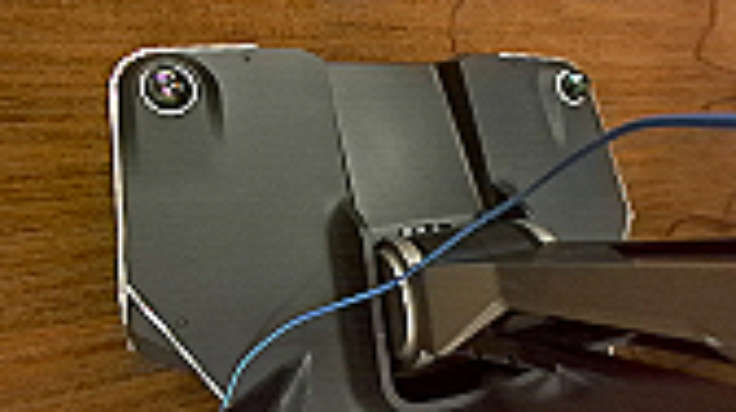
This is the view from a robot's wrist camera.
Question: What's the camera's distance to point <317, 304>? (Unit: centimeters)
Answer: 39.7 cm

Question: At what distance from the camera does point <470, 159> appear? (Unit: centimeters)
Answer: 53.8 cm

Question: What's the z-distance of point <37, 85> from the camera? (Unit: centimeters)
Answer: 61.0 cm

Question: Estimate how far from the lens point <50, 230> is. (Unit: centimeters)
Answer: 60.2 cm

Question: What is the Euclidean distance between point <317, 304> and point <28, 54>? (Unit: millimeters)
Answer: 605 mm

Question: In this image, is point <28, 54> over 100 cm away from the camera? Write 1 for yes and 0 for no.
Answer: 0

